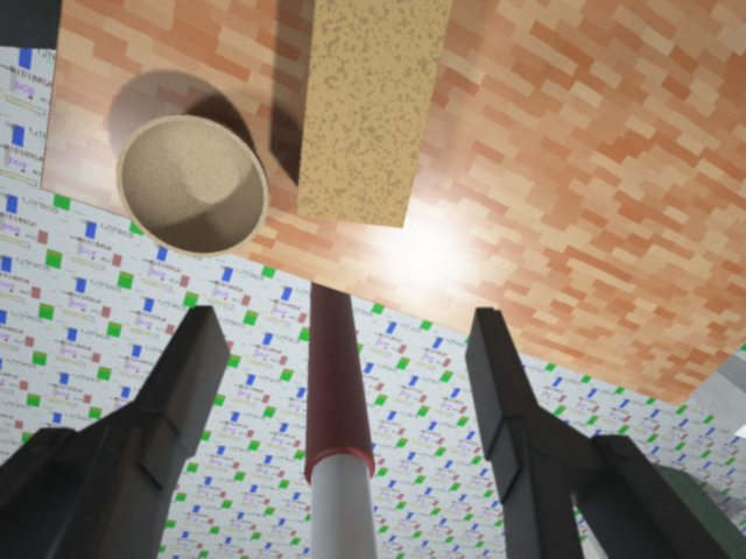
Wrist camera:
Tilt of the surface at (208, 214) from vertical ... 48 deg
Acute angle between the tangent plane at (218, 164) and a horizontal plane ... 0 deg
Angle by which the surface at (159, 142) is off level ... 57 deg
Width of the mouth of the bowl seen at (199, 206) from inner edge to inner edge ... 3.9 in
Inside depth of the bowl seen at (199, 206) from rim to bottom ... 1.9 in
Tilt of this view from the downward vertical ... 29 deg
